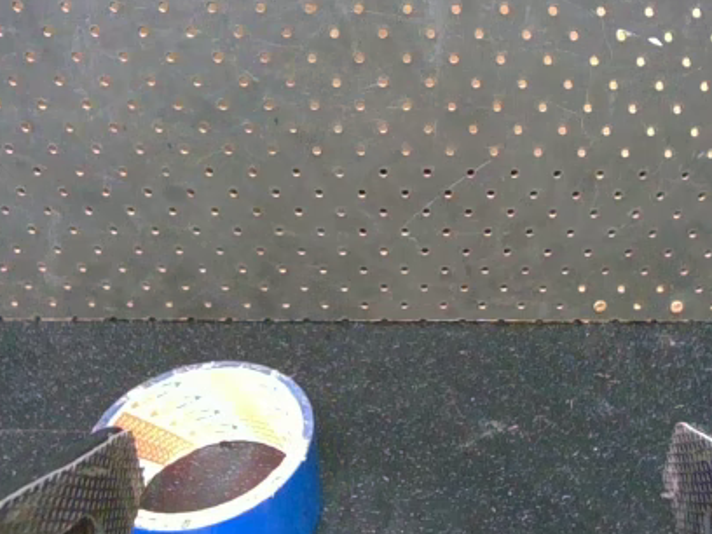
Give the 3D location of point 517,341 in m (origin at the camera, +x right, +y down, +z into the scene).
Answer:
(0.104, 0.047, 0.359)

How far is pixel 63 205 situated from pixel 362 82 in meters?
0.199

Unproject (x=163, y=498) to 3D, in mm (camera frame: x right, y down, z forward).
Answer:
(-90, 109, 277)

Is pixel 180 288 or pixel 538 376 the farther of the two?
pixel 180 288

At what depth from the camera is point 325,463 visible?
28.7 centimetres

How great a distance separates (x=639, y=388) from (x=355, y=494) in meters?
0.174

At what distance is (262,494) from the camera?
0.223m

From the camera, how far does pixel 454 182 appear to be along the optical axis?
33.6cm

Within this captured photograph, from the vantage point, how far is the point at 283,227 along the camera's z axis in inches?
14.11

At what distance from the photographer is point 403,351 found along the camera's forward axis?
355 mm

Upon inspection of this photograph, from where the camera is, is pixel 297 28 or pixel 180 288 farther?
pixel 180 288

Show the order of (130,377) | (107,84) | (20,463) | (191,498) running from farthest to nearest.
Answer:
(130,377), (107,84), (20,463), (191,498)

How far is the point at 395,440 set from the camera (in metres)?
0.296

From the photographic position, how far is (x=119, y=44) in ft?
1.039

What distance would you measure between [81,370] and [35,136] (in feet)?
0.459

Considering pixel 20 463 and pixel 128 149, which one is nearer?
pixel 20 463

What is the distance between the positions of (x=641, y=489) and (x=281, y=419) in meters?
0.174

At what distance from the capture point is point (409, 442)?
294mm

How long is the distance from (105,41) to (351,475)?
262mm

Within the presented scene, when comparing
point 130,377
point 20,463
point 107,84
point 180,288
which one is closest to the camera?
point 20,463

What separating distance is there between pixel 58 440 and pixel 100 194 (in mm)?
143

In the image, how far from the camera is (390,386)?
330 mm

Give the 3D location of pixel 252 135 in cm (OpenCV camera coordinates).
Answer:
(-5.9, -7.6, 33.3)
